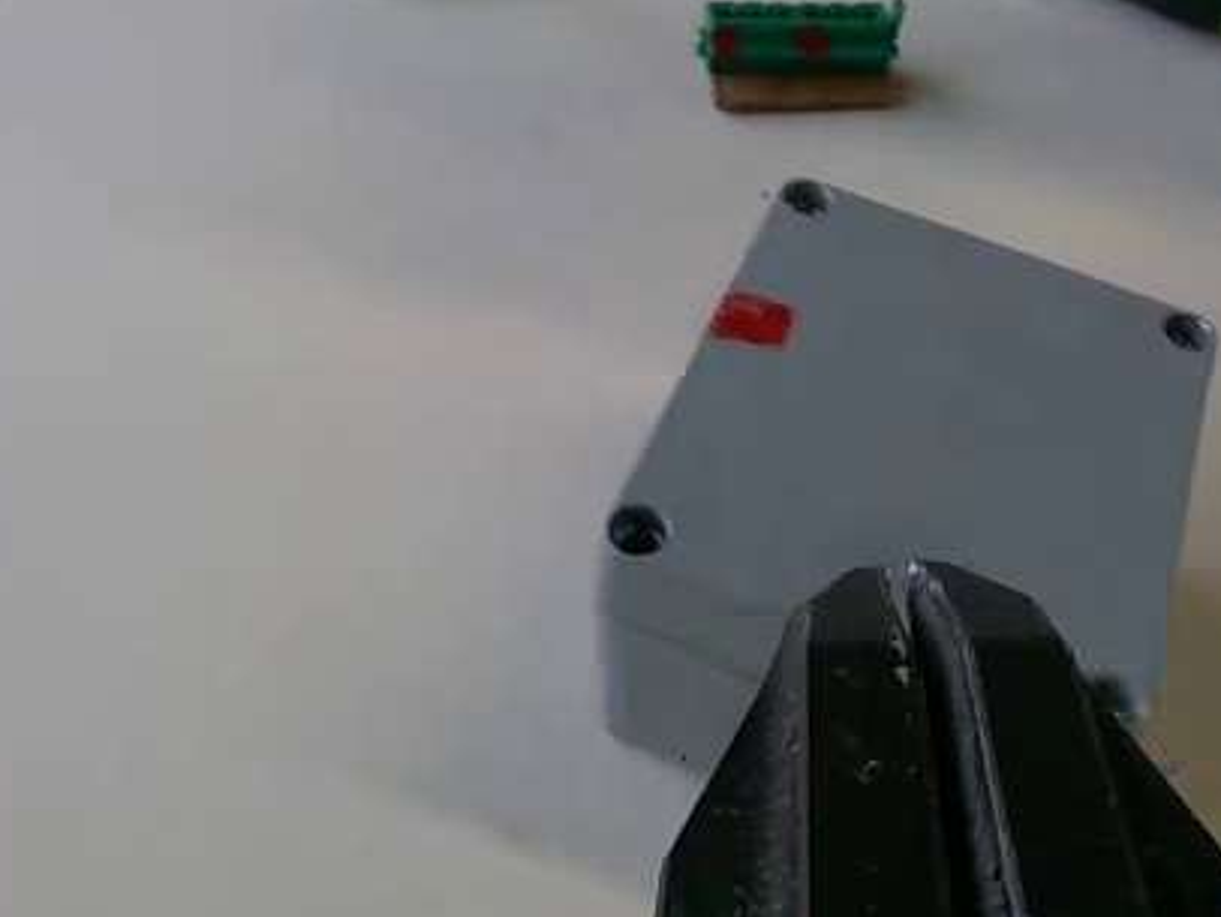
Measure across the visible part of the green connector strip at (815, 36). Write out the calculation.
Physical size ≈ 4.7 cm
Opposite edges: (699, 38), (897, 35)
Apparent size = √((897 - 699)² + (38 - 35)²) = 198 px
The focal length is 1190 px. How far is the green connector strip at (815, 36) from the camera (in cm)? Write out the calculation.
Depth = focal length × physical size / apparent size = 1190 × 4.7 / 198 = 28.2 cm
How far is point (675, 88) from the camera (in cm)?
28.1
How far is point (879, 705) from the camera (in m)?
0.07
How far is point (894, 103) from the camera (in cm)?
28.8
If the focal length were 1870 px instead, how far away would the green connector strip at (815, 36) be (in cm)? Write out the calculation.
Depth = focal length × physical size / apparent size = 1870 × 4.7 / 198 = 44.4 cm
